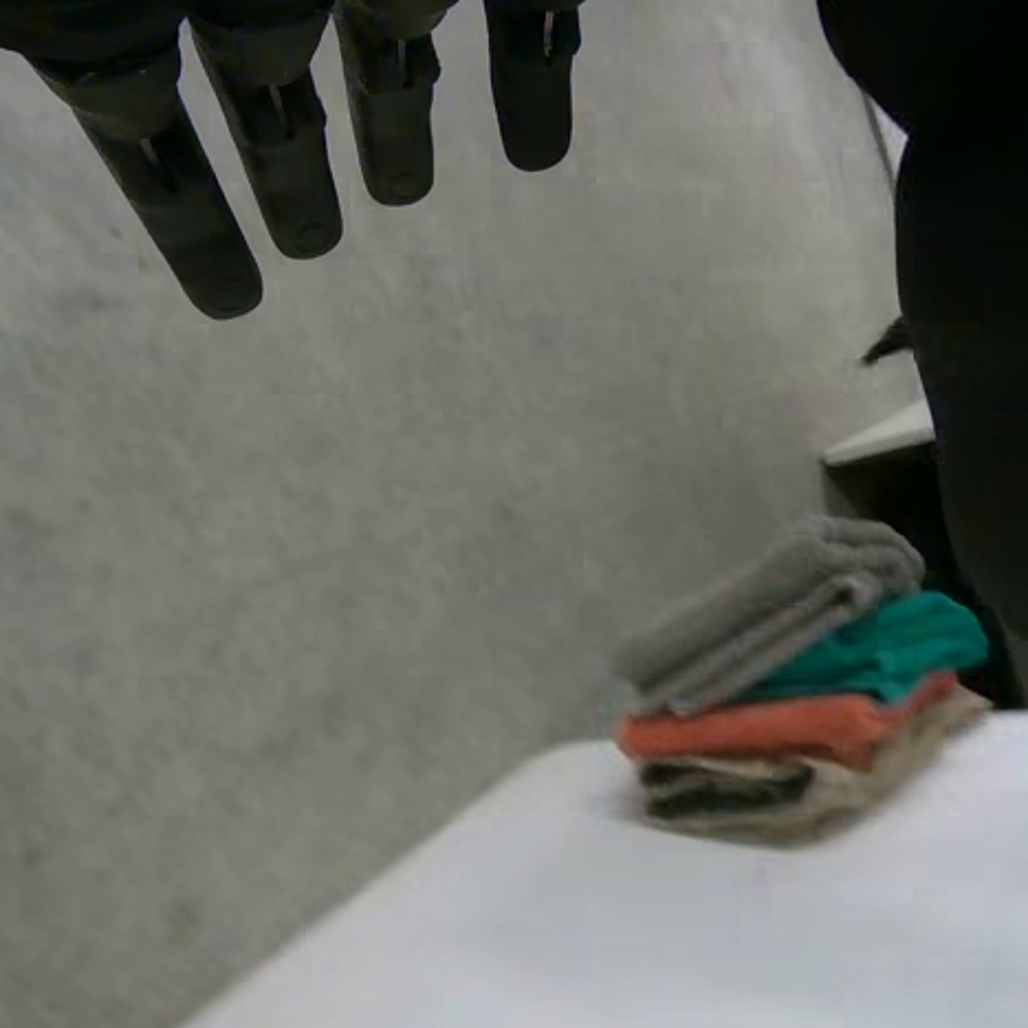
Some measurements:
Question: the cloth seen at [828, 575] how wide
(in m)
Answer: 0.069 m

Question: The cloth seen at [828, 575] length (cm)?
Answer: 23.4 cm

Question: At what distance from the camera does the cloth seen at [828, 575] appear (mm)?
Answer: 593 mm

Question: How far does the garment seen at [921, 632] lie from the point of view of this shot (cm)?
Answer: 61.5 cm

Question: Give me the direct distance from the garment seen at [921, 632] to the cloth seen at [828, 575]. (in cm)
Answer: 8.7 cm

